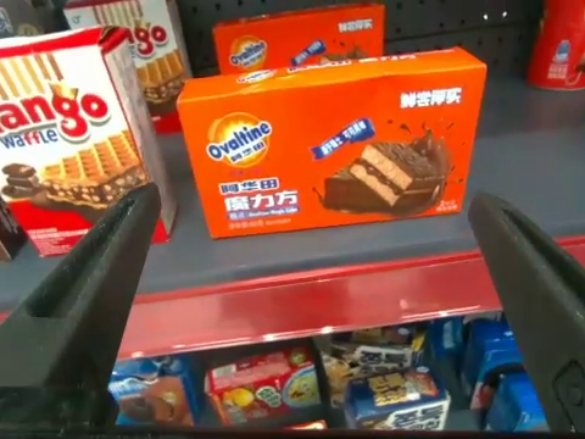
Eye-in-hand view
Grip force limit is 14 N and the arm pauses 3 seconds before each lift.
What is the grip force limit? 14 N
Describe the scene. A gripper with two dark fingers is facing a store-style shelf of packaged snacks. Orange and red-and-white boxes stand on a grey shelf with a red front edge. More colourful snack packages sit on a lower level.
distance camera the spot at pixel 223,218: roughly 275 mm
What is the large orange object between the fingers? An Ovaltine snack box
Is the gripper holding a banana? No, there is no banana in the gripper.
